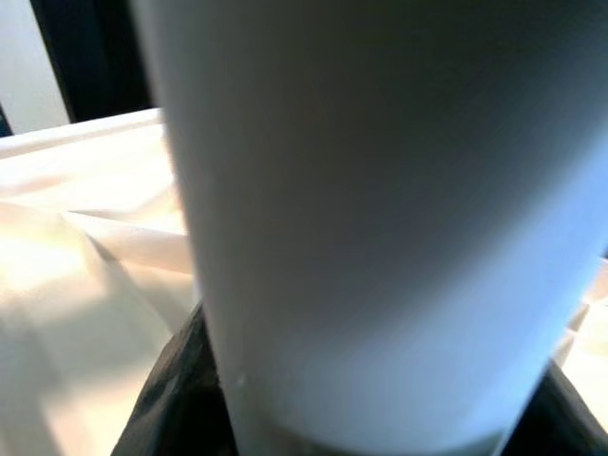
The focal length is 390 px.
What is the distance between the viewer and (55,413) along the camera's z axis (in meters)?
0.14

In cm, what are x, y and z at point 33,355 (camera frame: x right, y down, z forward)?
(-11.6, 5.7, 16.4)

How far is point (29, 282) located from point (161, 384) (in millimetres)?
182

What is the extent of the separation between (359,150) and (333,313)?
0.02m

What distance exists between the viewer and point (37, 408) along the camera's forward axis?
146mm

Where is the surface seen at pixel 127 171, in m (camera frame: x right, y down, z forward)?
(-0.142, -0.042, 0.310)

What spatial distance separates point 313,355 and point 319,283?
12 mm

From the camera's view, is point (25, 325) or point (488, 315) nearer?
point (488, 315)

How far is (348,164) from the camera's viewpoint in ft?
0.15

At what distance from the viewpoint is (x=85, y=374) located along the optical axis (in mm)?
159

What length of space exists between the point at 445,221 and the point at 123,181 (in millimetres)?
295

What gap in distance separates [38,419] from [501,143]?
17.6 cm

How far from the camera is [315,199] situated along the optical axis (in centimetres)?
4.9

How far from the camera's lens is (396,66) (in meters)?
0.04

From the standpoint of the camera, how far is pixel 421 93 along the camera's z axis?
0.139ft

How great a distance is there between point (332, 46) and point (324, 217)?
20 millimetres

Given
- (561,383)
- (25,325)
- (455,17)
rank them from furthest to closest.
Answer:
(25,325) > (561,383) > (455,17)

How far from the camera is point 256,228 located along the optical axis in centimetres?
5.3

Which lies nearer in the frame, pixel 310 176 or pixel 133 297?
pixel 310 176

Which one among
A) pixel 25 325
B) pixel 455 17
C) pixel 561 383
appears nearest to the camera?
pixel 455 17

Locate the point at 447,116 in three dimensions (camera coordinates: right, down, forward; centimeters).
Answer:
(1.6, -1.2, 4.3)

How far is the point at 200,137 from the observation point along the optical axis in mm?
53

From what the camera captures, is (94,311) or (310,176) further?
(94,311)
